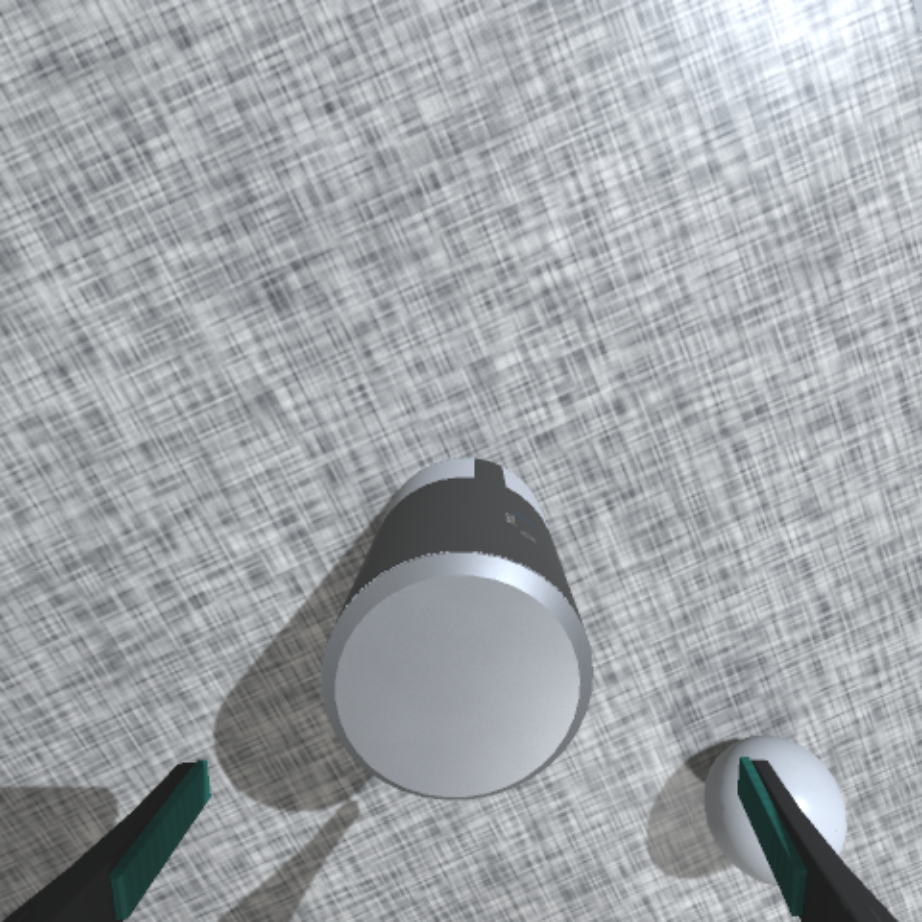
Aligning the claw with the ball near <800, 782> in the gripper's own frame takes 0.12 m to the right and 0.10 m down.
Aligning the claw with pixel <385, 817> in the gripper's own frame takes 0.06 m to the left and 0.14 m down.
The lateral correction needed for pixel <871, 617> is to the right.
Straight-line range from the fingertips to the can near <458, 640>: 0.04 m.
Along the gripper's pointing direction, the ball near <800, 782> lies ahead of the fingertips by 0.13 m.
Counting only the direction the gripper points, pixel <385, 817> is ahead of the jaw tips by 0.16 m.
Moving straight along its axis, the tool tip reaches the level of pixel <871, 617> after 0.18 m.
